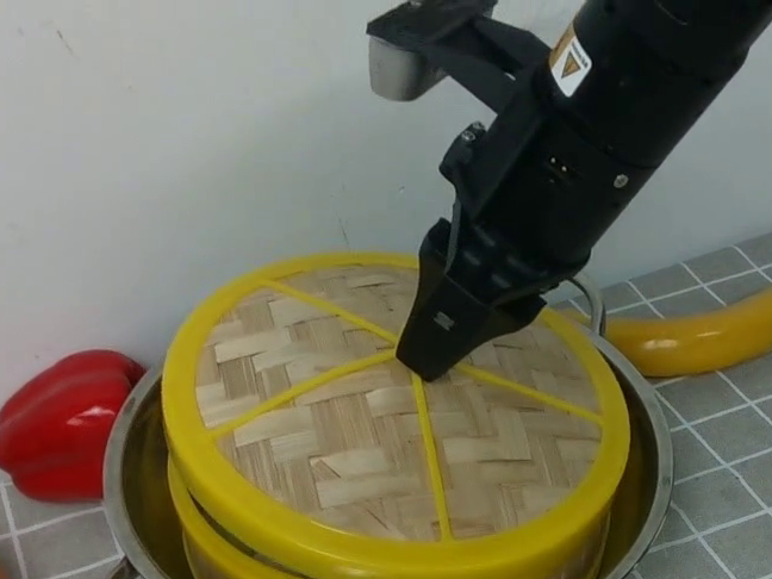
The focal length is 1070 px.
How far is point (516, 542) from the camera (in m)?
0.445
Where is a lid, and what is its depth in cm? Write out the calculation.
Location: (408, 486)
Edge pixels: (170, 347), (605, 509)
Apparent size = sqrt((605 - 170)**2 + (509 - 347)**2) = 464 px
Real size ~ 21.4 cm
Distance from the camera = focal length * real size / apparent size = 1070 * 21.4 / 464 = 49.3 cm
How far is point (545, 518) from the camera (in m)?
0.456
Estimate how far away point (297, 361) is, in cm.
50.0
